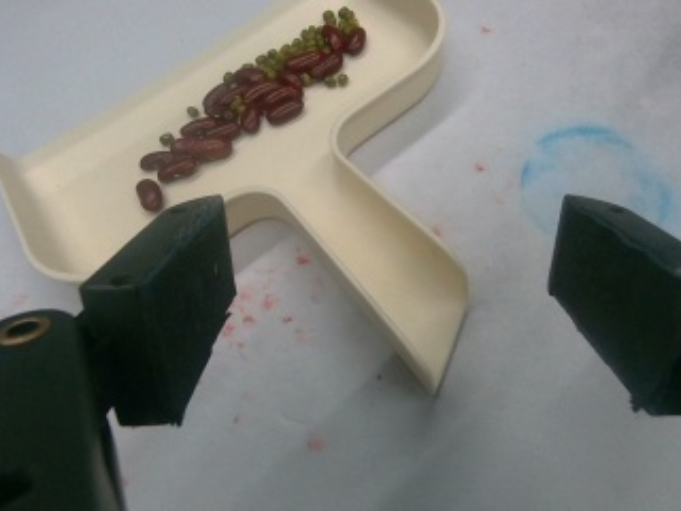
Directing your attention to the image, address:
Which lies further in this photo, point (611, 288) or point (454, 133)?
point (454, 133)

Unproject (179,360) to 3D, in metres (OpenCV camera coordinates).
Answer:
(-0.028, 0.018, 0.082)

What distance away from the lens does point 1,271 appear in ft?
0.606

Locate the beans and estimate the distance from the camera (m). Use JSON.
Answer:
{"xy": [258, 90], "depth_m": 0.195}

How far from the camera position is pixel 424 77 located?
0.172 meters

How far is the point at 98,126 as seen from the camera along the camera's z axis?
21.3 centimetres

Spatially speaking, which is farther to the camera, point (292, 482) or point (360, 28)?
point (360, 28)

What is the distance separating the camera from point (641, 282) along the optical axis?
77mm

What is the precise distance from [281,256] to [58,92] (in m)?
0.158

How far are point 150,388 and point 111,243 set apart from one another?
11.8 centimetres

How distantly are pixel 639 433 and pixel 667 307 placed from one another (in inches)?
2.35

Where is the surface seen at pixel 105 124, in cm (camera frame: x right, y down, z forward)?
(-10.5, -5.9, 21.3)

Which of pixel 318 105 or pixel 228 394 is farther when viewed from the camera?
pixel 318 105

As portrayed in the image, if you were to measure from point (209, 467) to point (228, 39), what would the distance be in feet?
0.613

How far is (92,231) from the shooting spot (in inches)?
7.25

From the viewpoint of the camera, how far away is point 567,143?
156 mm

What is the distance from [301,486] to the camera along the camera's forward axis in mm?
125

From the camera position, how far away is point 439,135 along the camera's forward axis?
0.558 ft
